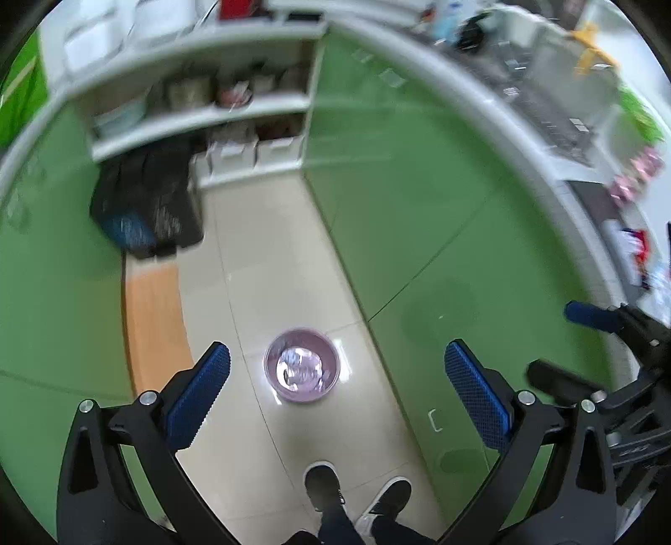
Q1. What distance separates the orange mat from the camera? In cm, please. A rough figure will do.
A1. 80 cm

Q2. Report the depth value at point <525, 398>. In cm, please. A rough figure will do.
A2. 6 cm

